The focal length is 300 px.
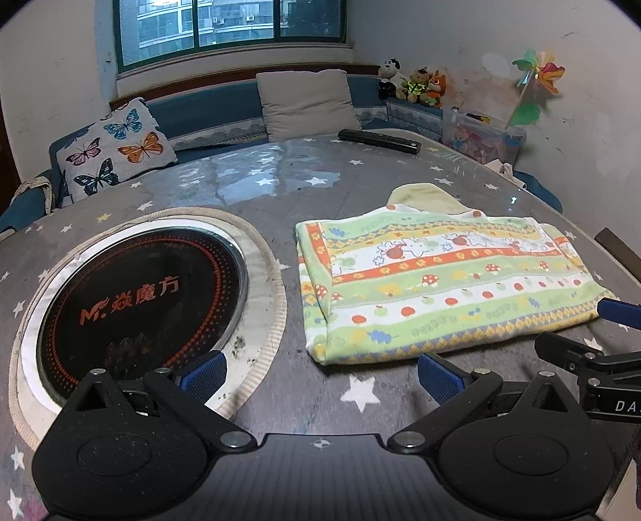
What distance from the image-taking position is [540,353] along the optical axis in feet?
0.501

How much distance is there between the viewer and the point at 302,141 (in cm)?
53.3

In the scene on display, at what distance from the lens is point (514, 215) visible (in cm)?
34.2

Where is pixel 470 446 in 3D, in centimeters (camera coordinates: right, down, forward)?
(3.2, 3.6, 5.2)

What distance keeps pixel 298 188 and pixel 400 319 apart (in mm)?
246

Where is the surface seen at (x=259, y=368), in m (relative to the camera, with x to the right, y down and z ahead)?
(-0.042, 0.057, 0.185)

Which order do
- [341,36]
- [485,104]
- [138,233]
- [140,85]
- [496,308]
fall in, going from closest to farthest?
[496,308] → [138,233] → [485,104] → [140,85] → [341,36]

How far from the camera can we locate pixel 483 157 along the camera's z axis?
123.5 centimetres

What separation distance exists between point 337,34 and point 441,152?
8.514 feet

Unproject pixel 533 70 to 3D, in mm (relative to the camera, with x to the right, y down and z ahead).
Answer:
(963, -964, 834)

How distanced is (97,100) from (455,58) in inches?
88.20

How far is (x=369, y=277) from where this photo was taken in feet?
0.737

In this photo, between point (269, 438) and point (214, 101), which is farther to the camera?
point (214, 101)

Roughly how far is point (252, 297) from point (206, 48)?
8.533 ft

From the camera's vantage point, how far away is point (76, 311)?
21.7cm

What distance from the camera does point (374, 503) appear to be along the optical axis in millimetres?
41

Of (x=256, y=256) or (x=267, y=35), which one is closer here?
(x=256, y=256)

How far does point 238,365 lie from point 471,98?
192.0cm

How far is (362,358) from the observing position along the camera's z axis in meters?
0.173

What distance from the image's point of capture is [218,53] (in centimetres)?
172.3

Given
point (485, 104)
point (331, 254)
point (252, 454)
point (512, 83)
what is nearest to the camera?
point (252, 454)

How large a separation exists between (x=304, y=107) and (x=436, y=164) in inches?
54.97

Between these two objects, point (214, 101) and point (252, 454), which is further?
point (214, 101)
